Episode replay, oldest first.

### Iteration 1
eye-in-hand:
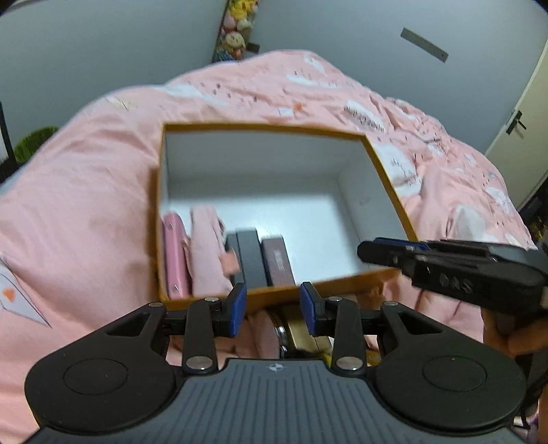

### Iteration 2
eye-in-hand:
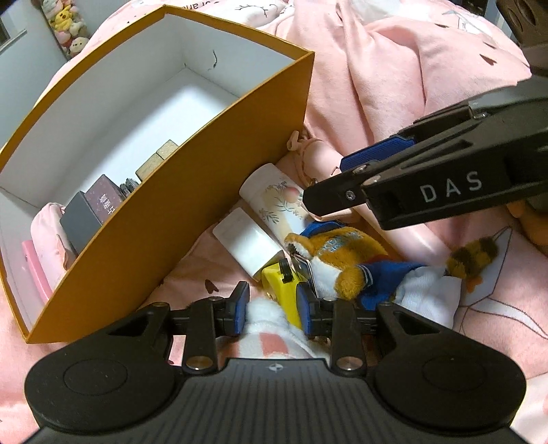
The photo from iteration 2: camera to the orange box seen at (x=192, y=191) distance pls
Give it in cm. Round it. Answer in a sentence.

The image puts the orange box seen at (x=192, y=191) at a depth of 18 cm.


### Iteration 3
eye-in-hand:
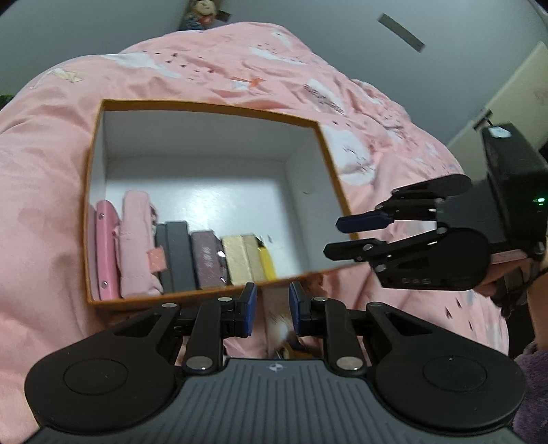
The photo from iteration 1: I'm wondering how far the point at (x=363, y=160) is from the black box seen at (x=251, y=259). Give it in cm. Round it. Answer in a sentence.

Between the black box seen at (x=251, y=259) and the point at (x=363, y=160), the distance is 25 cm.

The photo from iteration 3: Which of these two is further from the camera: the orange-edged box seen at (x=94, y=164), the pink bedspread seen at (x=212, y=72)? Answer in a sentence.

Depth comparison of the orange-edged box seen at (x=94, y=164) and the pink bedspread seen at (x=212, y=72): the farther is the pink bedspread.

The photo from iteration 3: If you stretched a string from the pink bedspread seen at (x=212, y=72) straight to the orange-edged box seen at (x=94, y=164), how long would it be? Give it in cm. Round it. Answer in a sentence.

The distance of the pink bedspread seen at (x=212, y=72) from the orange-edged box seen at (x=94, y=164) is about 49 cm.

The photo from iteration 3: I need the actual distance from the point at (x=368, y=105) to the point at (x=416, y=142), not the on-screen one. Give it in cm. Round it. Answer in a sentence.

distance from the point at (x=368, y=105) to the point at (x=416, y=142) is roughly 43 cm

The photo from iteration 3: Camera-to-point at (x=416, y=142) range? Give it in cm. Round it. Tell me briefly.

The point at (x=416, y=142) sits 107 cm from the camera.

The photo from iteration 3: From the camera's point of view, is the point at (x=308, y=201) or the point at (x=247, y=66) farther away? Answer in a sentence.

Between the point at (x=247, y=66) and the point at (x=308, y=201), the greater distance from the camera belongs to the point at (x=247, y=66).

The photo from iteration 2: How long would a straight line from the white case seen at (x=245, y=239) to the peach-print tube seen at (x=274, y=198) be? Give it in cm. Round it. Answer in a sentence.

Between the white case seen at (x=245, y=239) and the peach-print tube seen at (x=274, y=198), the distance is 4 cm.

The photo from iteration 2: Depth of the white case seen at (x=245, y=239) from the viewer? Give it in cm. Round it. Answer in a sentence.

The camera sees the white case seen at (x=245, y=239) at a depth of 22 cm.

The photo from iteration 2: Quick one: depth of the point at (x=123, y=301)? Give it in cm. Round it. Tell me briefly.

The scene depth at the point at (x=123, y=301) is 19 cm.

